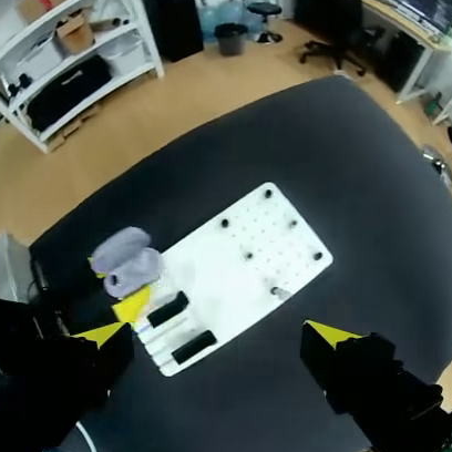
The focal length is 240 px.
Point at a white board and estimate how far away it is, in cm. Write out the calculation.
Location: (256, 254)
Edges: (190, 233), (254, 324)
Apparent span = √((254 - 190)² + (324 - 233)²) = 111 px
Actual span ≈ 16.0 cm
Distance = focal length × actual span / apparent span = 240 × 16.0 / 111 = 34.6 cm
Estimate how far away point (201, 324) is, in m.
0.312
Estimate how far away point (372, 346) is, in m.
0.064
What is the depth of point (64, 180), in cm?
131.7
